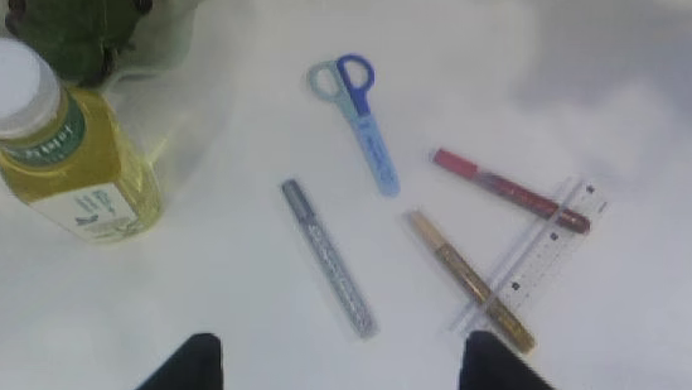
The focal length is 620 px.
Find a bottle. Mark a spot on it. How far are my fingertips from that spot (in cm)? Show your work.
Where the fingertips would meet: pixel (343, 375), depth ≈ 12.0 cm
Bottle: pixel (66, 159), depth ≈ 31.0 cm
Forward = object depth − fingertip depth = 31.0 − 12.0 = 19.0 cm
Right of the fingertips ≈ -13.4 cm
Down from the fingertips ≈ -5.8 cm
Distance = √(forward² + right² + down²) = √(19.0² + (-13.4)² + (-5.8)²) = 24.0 cm
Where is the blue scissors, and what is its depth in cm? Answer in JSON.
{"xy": [348, 96], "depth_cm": 49.1}
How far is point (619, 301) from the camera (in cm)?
47.3
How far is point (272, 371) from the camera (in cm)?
43.6
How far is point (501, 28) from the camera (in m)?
0.53
